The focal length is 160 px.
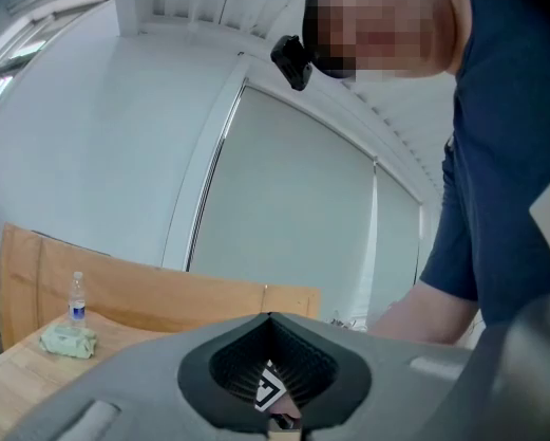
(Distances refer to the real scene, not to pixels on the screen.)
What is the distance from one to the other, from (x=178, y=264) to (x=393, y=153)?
258.3 cm

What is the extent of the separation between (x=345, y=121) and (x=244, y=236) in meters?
1.621

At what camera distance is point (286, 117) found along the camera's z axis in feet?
4.380

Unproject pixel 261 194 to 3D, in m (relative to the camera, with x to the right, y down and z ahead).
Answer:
(-0.097, -0.188, 1.124)

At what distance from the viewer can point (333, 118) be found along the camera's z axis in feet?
4.988

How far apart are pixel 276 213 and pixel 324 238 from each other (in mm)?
487

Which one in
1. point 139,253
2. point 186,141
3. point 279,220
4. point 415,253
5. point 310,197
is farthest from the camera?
point 415,253

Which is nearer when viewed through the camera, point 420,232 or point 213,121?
point 213,121

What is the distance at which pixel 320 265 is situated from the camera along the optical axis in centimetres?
125.4

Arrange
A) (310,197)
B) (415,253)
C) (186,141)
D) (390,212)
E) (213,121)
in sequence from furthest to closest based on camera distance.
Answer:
(415,253)
(390,212)
(310,197)
(213,121)
(186,141)

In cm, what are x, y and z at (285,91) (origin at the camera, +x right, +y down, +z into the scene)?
(10.0, -123.2, 131.8)

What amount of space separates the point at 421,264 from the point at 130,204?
3.740m

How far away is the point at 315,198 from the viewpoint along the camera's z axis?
4.340ft

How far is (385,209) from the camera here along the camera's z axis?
180.5 cm

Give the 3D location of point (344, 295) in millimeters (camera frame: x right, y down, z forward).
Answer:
(663, 699, 1331)

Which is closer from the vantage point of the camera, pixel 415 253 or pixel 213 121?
pixel 213 121

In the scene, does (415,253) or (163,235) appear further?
(415,253)

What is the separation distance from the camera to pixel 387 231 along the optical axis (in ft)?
5.802

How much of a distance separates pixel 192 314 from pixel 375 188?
2.139 metres

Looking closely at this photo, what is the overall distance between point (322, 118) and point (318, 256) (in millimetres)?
1386

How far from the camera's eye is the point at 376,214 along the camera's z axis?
66.62 inches

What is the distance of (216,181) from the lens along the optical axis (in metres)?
0.999

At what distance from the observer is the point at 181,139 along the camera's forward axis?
774 mm
